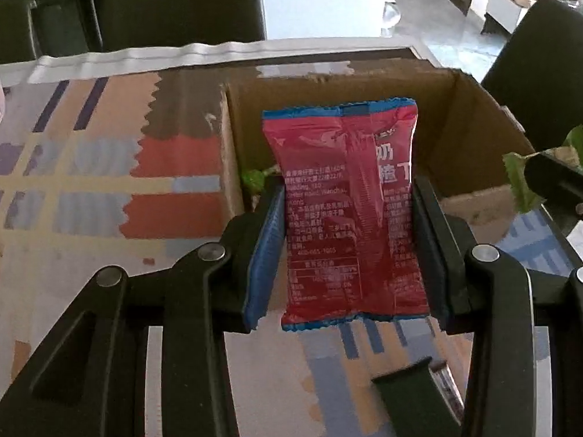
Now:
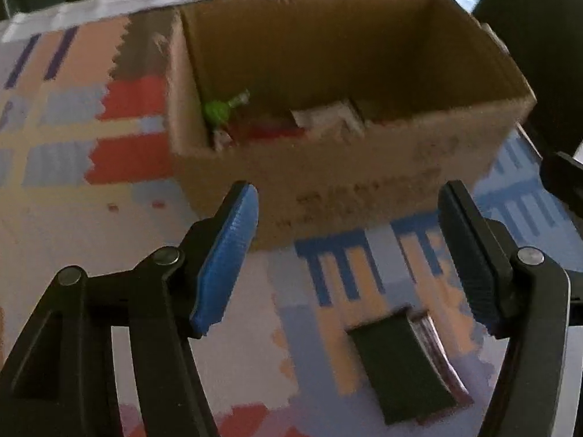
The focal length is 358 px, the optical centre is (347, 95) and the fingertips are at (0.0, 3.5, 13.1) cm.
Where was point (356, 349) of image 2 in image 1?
[379, 396]
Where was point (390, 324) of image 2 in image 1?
[412, 373]
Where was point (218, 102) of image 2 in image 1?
[254, 171]
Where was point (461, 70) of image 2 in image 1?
[481, 149]
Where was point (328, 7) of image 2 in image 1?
[360, 88]
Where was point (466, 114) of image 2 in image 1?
[488, 193]
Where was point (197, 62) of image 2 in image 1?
[238, 134]
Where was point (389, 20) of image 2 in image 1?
[416, 101]
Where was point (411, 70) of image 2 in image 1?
[434, 144]
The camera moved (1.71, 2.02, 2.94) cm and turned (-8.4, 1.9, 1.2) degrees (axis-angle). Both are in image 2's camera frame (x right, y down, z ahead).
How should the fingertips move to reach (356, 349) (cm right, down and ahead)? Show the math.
Match in image 1: (379, 396)
Lens distortion: too large to triangulate
Estimated depth ≈ 22.3 cm
Right of the camera ≈ 0.7 cm
Down from the camera ≈ 19.4 cm
Offset = (right, down, depth) − fingertips = (0.7, 19.4, 22.3) − (0.0, 3.5, 13.1) = (0.7, 15.9, 9.2) cm
Would closing now pinch that exact spot? no
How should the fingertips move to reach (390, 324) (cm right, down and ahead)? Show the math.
Match in image 1: (412, 373)
Lens distortion: too large to triangulate
Estimated depth ≈ 22.2 cm
Right of the camera ≈ 3.1 cm
Down from the camera ≈ 16.7 cm
Offset = (right, down, depth) − fingertips = (3.1, 16.7, 22.2) − (0.0, 3.5, 13.1) = (3.1, 13.2, 9.1) cm
Would closing now pinch that exact spot? no
